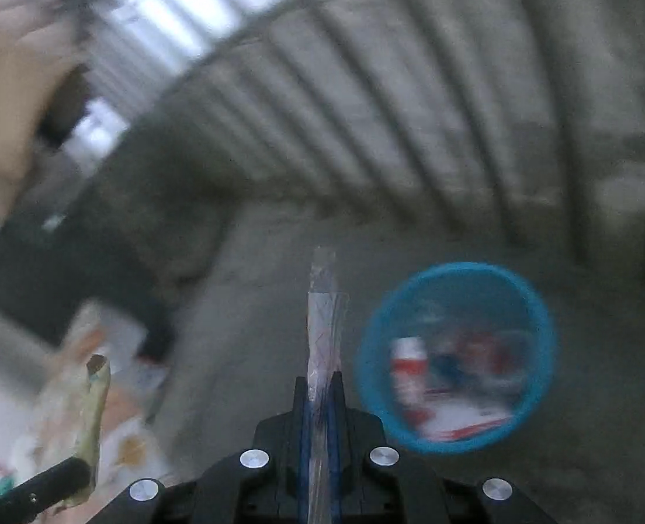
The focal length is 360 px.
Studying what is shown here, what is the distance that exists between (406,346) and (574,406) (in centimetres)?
28.6

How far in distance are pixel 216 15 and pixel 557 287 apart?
33.54 inches

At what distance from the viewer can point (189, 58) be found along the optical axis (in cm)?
76.1

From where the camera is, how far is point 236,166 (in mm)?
1224

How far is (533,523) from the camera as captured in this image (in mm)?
48

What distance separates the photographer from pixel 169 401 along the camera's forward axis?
1.008 m

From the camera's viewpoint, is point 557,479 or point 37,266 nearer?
point 557,479

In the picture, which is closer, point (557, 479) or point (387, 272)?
point (557, 479)

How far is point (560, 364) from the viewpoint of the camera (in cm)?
45.7

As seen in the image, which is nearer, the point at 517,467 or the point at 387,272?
the point at 517,467

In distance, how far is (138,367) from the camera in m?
1.045

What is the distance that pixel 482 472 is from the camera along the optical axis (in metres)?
0.438

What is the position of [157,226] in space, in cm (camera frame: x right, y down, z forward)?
(-79.4, -18.7, 161.6)

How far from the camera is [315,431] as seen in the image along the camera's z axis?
0.298 ft

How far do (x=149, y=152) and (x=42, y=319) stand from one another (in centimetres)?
91.7

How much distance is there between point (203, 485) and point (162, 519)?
0.013 m

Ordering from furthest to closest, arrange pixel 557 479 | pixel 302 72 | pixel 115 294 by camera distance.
pixel 115 294 > pixel 302 72 > pixel 557 479

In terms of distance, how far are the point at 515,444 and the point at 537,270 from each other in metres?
0.309

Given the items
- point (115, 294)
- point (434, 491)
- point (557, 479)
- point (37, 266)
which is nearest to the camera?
point (434, 491)

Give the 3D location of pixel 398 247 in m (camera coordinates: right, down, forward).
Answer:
(0.172, -0.035, 0.814)

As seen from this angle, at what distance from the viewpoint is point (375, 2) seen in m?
0.491

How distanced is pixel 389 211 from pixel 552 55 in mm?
564

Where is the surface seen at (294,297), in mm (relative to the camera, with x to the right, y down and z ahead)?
(-73, 90, 929)
